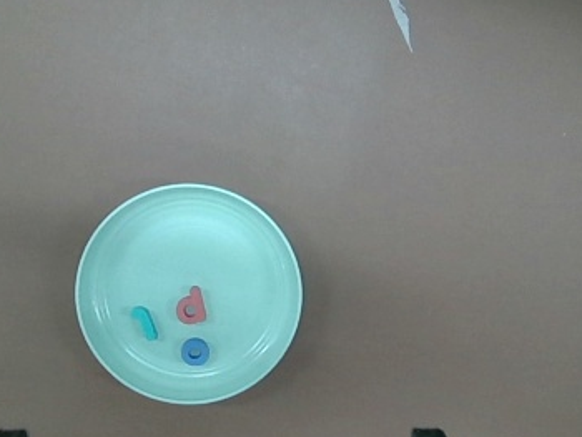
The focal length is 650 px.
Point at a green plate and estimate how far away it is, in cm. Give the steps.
Location: (178, 238)
Edges: (77, 294), (301, 294)
Size in the image = 301 - 77 = 224 px
True size ≈ 19.7 cm
Depth = focal length · true size / size in the image = 650 · 19.7 / 224 = 57.2 cm
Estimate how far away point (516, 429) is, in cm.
61.3
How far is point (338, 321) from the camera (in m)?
0.597
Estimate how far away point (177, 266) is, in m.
0.583
